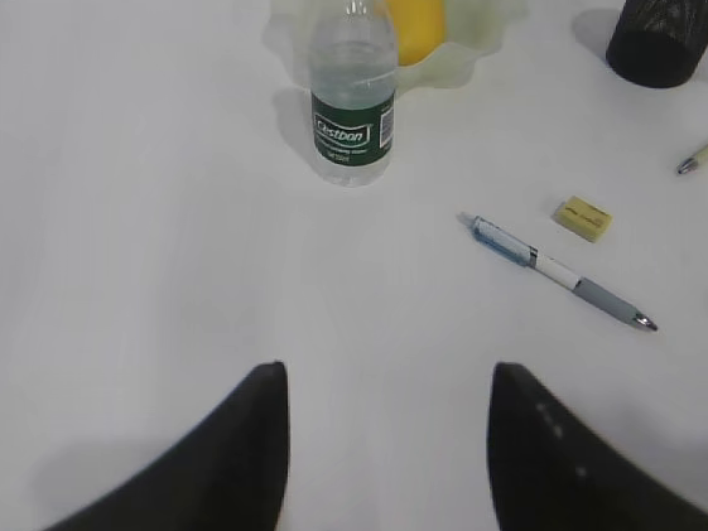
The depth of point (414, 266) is 42.8 cm.
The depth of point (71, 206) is 45.9 cm.
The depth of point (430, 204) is 46.1 cm.
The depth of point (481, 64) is 55.9 cm.
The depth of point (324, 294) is 41.4 cm.
